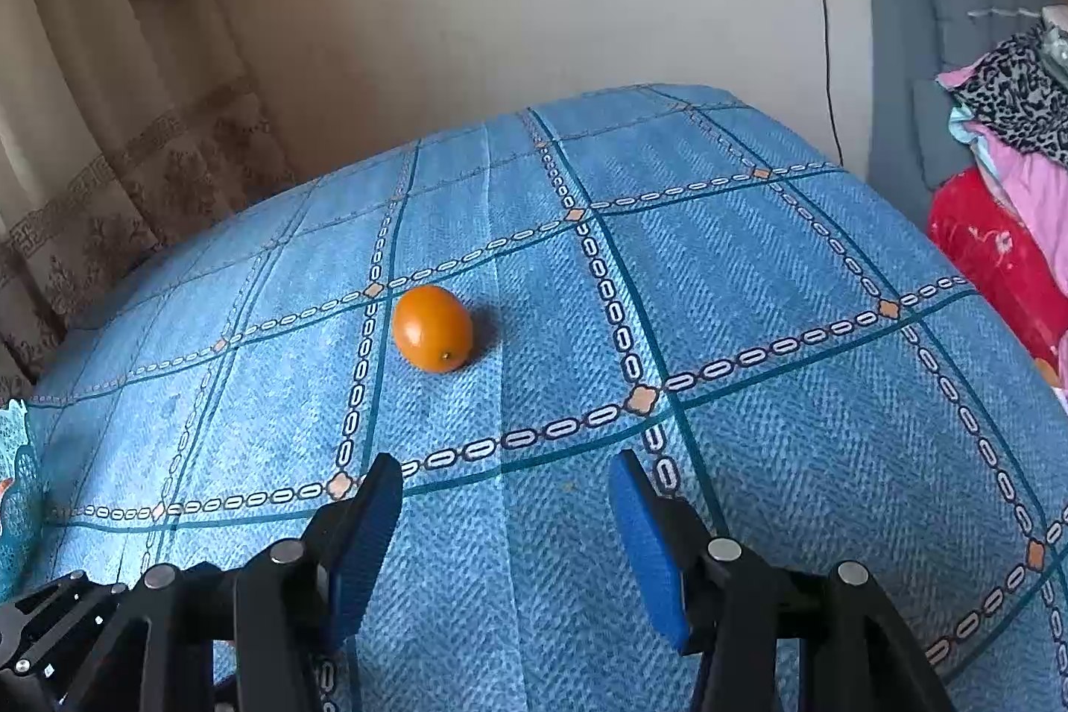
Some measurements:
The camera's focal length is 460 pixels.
I need to know whether the orange fruit located at 433,327 is too wide for fingers that open to 7cm. Is it?
A) Yes B) No
B)
In terms of the image's left and right, which way does the blue checked cloth located at 677,287 go to reach the orange fruit located at 433,327?
A) left B) right
A)
